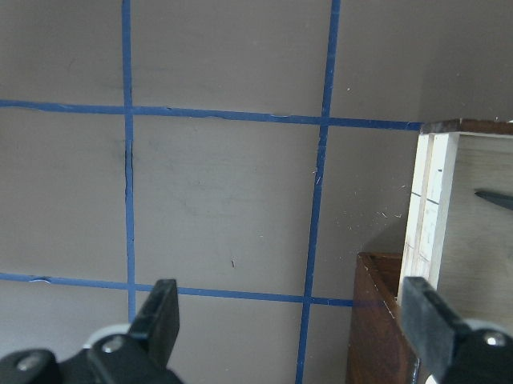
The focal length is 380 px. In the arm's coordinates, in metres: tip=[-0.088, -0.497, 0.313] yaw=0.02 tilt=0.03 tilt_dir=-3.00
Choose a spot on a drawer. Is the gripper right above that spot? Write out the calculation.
Drawer: at (433, 207)
Spot straight below the gripper: (284, 170)
Error right in the image ≈ 0.119 m
Error up in the image ≈ -0.008 m
Image right, in the arm's axes = (cos(yaw), sin(yaw)) = (cos(0.02), sin(0.02)) = (1.000, 0.020)
Image up, in the arm's axes = (-sin(yaw), cos(yaw)) = (-0.020, 1.000)
Move = error right × image right + error up × image up = 0.119 × (1.000, 0.020) + (-0.008) × (-0.020, 1.000) = (0.119, -0.006) m
New position = tip + move = (-0.088, -0.497) + (0.119, -0.006) = (0.031, -0.503) m
Distance to move = √(0.119² + (-0.006)²) = 0.119 m
Lined up (within 0.02 m)? 0.119 ≥ 0.02, so no
